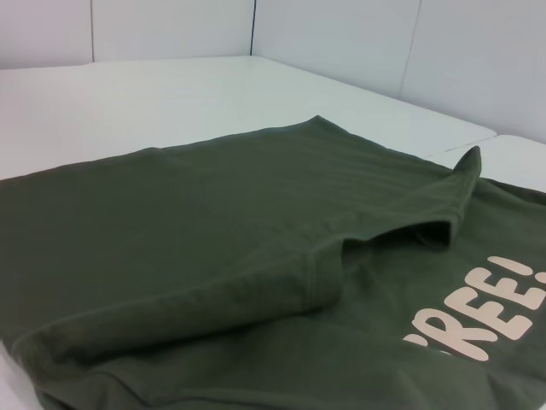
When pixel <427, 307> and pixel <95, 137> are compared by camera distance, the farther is pixel <95, 137>.
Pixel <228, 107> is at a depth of 77.9 centimetres.
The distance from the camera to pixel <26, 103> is 68.1 centimetres.
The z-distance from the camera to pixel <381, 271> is 40.0 centimetres.
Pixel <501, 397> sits 29.3 centimetres from the camera.
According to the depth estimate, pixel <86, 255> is 37.8 centimetres from the camera.
